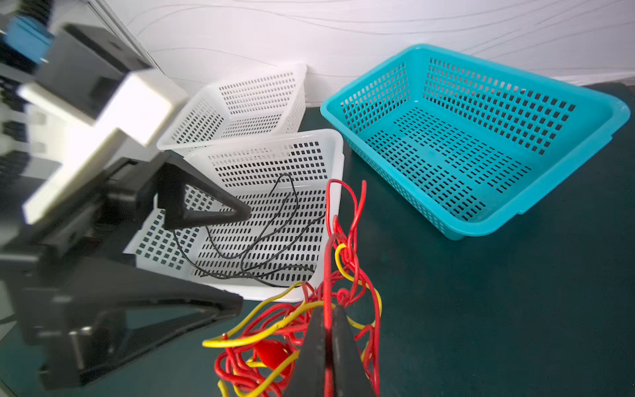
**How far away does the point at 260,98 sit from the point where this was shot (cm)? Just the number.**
66.3

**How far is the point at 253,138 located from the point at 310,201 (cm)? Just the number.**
15.8

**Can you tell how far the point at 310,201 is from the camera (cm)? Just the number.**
44.4

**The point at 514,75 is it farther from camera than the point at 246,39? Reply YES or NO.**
NO

